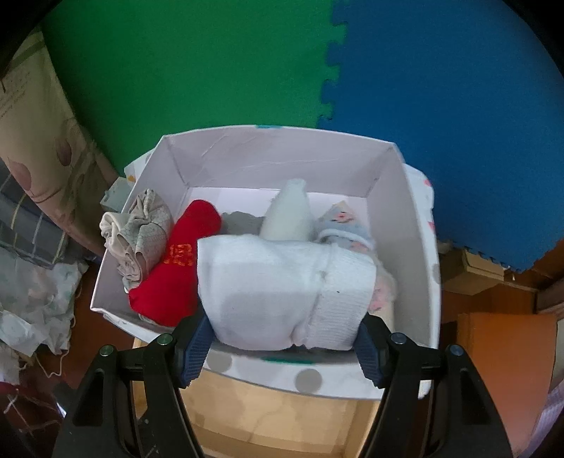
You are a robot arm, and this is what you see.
- Measure the surface at column 417, row 230 to the surface at column 348, row 374, straight line. Give it in mm.
- 166 mm.
- Of the surface at column 275, row 177 and the surface at column 239, row 270, which one is farther from the camera?
- The surface at column 275, row 177.
- Estimate the distance between the camera and the surface at column 277, row 411. Give it in mm.
- 278 mm.
- Okay, how far behind the surface at column 417, row 230 does the surface at column 422, row 207 sit (mm)?
- 135 mm.
